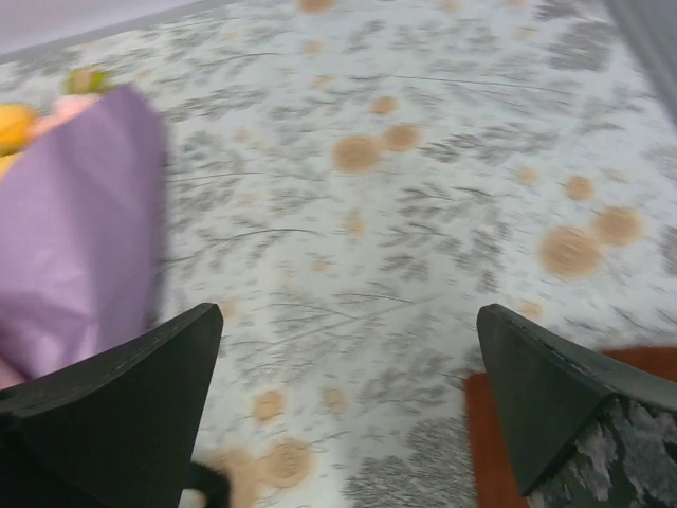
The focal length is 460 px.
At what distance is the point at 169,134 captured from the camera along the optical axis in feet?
1.409

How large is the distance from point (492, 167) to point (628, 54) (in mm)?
161

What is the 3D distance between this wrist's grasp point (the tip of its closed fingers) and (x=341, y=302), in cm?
18.3

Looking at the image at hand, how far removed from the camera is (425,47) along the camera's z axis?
0.419 metres

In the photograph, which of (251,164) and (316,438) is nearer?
(316,438)

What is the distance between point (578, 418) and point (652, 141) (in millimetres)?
342

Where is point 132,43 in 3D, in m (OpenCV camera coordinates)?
(-0.220, -0.225, 0.495)

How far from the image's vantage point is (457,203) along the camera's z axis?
348 mm

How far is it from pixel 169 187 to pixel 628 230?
0.365 meters

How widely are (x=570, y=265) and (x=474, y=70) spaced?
19.4cm

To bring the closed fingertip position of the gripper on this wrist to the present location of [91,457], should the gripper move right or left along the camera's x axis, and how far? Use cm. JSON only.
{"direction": "left", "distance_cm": 4.6}

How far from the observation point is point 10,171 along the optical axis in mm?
295

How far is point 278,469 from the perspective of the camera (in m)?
0.292

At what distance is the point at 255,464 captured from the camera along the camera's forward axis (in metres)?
0.297

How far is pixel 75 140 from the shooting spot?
0.322 m

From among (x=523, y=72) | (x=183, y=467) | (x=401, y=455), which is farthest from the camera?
(x=523, y=72)

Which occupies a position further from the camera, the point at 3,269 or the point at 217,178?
the point at 217,178

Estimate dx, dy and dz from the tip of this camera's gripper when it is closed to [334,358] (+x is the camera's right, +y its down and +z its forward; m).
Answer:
(-0.006, 0.052, 0.167)

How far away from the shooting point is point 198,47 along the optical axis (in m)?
0.473

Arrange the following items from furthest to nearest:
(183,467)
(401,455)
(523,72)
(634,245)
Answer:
(523,72), (634,245), (401,455), (183,467)

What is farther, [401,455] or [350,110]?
[350,110]

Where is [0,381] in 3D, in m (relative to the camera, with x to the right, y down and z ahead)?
(-0.207, 0.078, 0.282)

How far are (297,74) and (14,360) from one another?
1.054 feet

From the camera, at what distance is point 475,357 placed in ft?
0.981

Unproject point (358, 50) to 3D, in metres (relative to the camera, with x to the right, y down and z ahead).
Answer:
(0.019, -0.192, 0.432)

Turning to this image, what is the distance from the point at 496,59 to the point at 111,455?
1.369 feet

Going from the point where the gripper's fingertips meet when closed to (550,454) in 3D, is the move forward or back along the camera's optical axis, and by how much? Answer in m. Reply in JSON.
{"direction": "back", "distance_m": 0.053}
